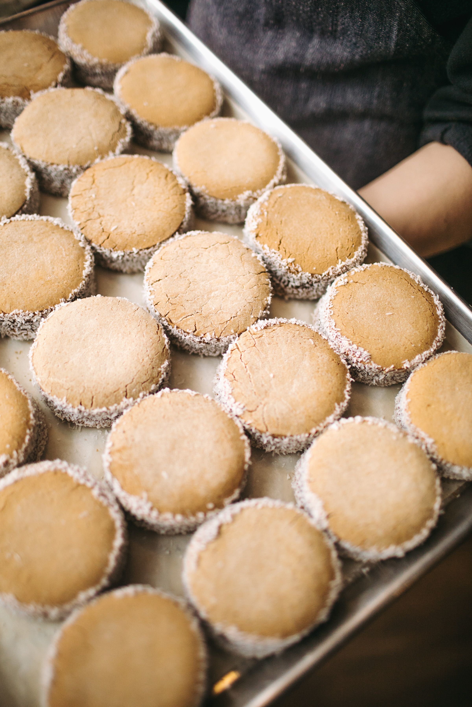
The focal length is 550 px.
Please report the distance between the lens and point 434,530. Use centimeters. Roughly is fine. Answer in a sentence.
=> The camera is 27 centimeters from point 434,530.
Looking at this photo, would you say point 357,316 is nearer to the camera than point 323,583? True or false?
=> false
How far into the scene is the sandwich cookie @ 261,576, counting from the camera (centimeters)? Roughly is fine. Answer in a sentence.
=> The camera is 24 centimeters from the sandwich cookie @ 261,576.
